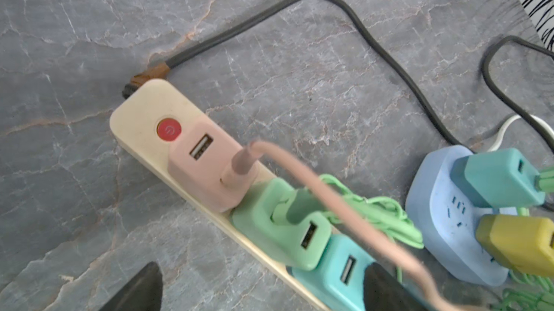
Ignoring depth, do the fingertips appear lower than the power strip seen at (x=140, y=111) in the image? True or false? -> true
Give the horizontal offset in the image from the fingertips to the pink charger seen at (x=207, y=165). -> left: 1in
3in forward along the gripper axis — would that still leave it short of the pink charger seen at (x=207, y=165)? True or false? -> false
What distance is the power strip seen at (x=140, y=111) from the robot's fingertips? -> approximately 5in
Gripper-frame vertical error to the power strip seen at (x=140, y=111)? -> up: 1in
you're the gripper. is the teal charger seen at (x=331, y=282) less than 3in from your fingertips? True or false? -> true
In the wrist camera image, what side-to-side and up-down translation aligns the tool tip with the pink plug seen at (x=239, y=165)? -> left: 0in / up: 1in
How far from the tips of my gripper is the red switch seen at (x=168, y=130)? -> approximately 4in
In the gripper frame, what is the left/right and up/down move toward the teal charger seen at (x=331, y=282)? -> right: 1in / down: 1in
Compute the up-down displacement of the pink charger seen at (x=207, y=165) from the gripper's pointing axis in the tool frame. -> up: 1in
